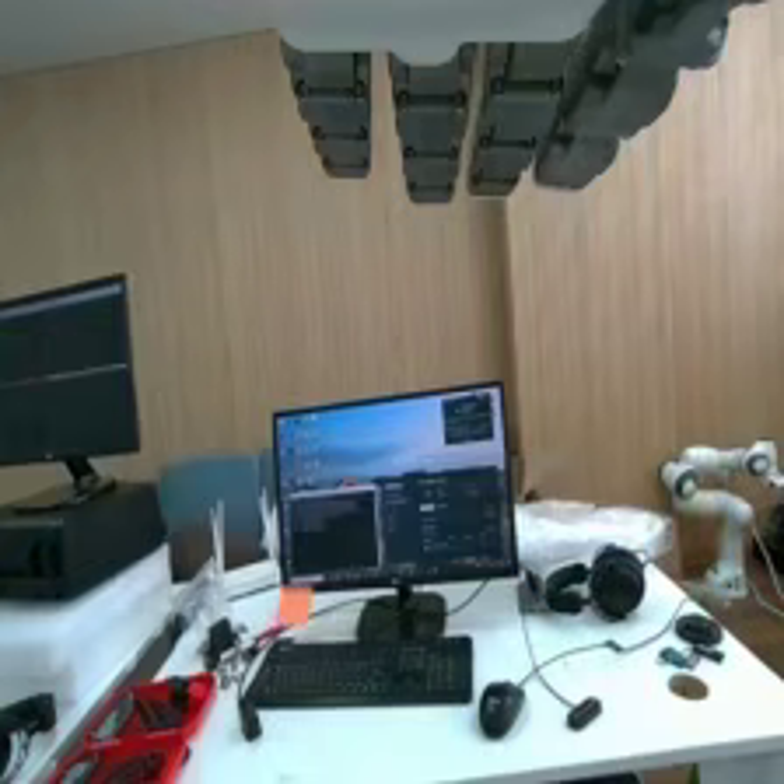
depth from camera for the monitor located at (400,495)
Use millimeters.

In camera coordinates, the monitor located at (400,495) has a depth of 1087 millimeters.

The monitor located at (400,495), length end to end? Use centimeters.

The actual length of the monitor located at (400,495) is close to 52.3 centimeters.

